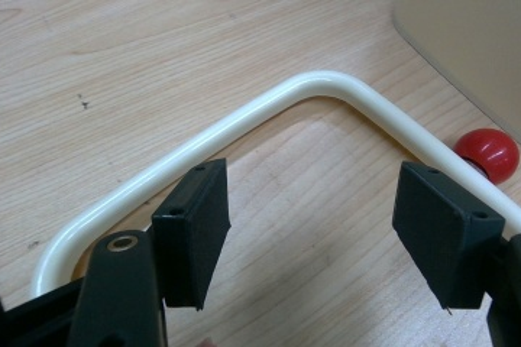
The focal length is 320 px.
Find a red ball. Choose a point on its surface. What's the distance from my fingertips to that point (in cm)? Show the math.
Where the fingertips would meet: at (310, 194), depth ≈ 11.4 cm
Red ball: at (491, 153), depth ≈ 12.7 cm
Ahead = object depth − fingertip depth = 12.7 − 11.4 = 1.3 cm
Right of the fingertips ≈ 7.5 cm
Down from the fingertips ≈ -1.6 cm
Total distance = √(ahead² + right² + down²) = √(1.3² + 7.5² + (-1.6)²) = 7.8 cm
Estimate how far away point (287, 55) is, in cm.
17.3
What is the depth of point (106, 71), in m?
0.168
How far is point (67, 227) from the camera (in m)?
0.120
